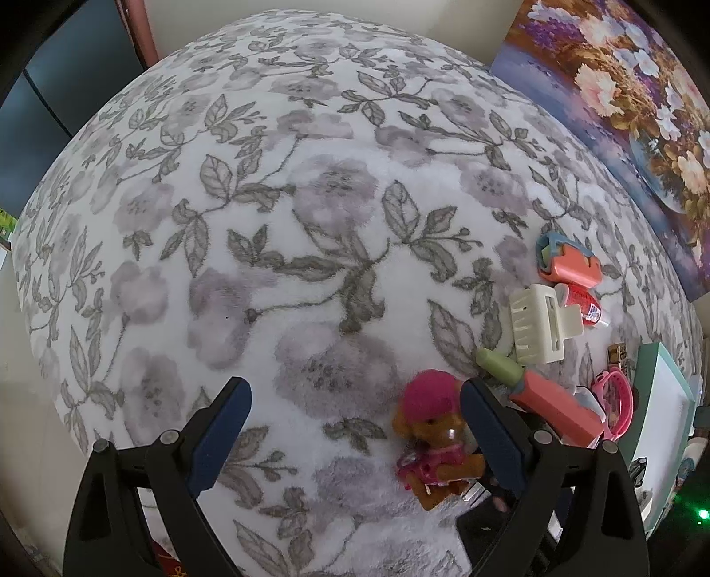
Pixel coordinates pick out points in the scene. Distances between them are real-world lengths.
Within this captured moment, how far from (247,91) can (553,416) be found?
14.96 inches

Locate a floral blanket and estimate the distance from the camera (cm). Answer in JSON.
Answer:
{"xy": [266, 221], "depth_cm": 17.2}

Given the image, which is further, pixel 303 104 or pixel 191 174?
pixel 303 104

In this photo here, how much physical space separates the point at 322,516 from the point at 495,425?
12.5 centimetres

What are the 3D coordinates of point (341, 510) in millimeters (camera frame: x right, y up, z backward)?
(-8, -127, -134)

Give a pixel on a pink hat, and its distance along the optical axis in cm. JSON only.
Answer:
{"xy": [430, 396], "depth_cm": 13.3}

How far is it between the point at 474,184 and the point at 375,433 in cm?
20.0

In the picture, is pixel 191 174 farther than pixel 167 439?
Yes

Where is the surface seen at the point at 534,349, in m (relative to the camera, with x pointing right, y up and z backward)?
(0.115, -0.029, -0.145)

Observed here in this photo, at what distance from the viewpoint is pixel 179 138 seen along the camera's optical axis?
0.619ft

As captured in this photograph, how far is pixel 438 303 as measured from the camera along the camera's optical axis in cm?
16.9

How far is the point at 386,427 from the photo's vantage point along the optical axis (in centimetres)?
14.9

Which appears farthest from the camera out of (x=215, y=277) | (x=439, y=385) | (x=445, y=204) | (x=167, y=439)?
(x=445, y=204)

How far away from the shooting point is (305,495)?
0.135 meters

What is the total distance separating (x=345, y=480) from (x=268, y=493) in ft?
0.163

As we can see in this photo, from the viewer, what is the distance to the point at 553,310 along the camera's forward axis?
6.06 inches

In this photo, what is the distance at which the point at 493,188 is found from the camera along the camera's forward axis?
0.194 metres

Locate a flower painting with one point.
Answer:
[621, 111]

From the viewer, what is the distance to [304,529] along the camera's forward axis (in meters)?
0.129

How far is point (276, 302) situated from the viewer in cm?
16.0
